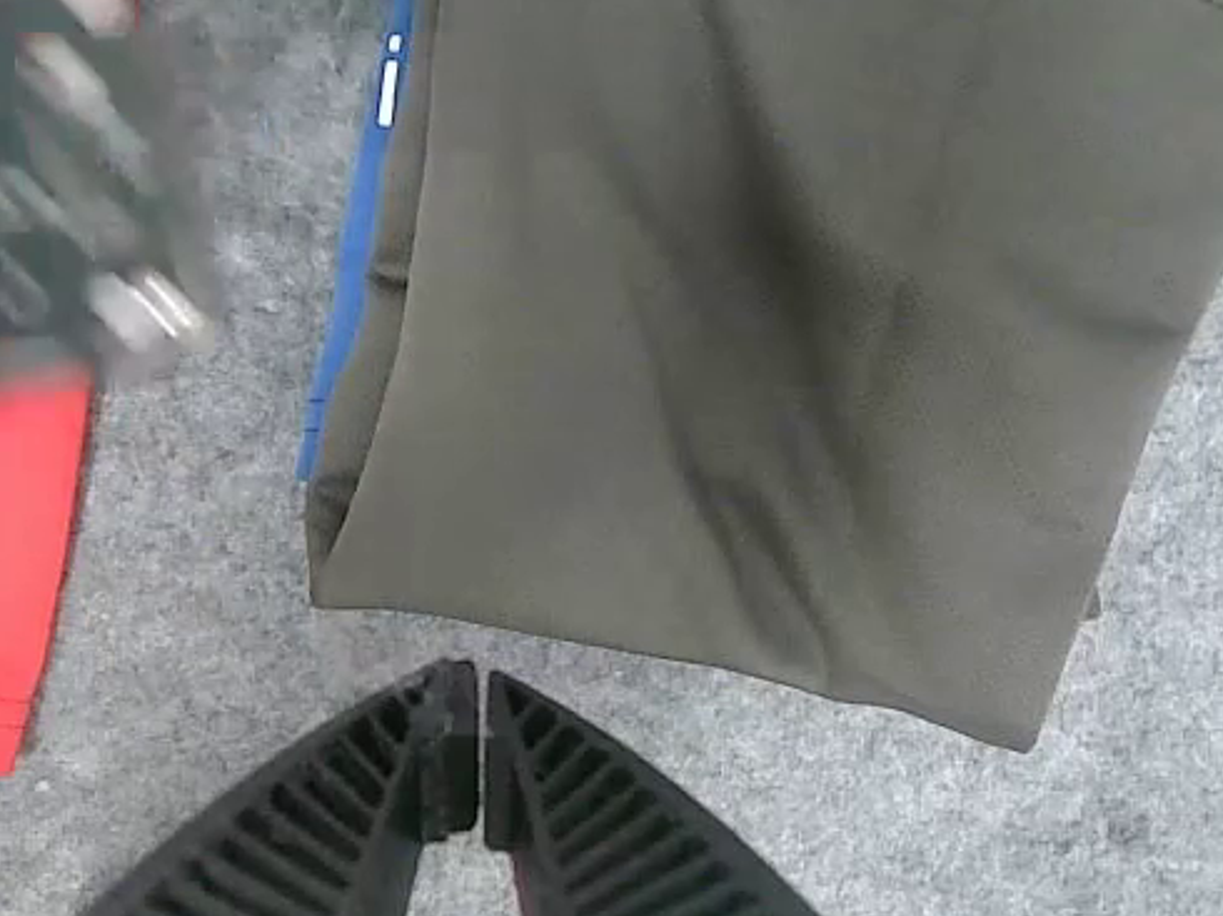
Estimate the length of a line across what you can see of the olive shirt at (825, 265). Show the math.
Real span ≈ 14.3 cm
Edges: (386, 175), (1188, 340)
Apparent span = √((1188 − 386)² + (340 − 175)²) = 819 px
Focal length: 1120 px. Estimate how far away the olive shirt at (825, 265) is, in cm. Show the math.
Distance = focal length × real span / apparent span = 1120 × 14.3 / 819 = 19.6 cm
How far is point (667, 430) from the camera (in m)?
0.217
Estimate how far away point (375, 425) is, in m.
0.202
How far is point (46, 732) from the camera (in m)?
0.259
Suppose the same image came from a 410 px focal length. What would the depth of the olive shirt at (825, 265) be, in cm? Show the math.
Distance = focal length × real span / apparent span = 410 × 14.3 / 819 = 7.2 cm
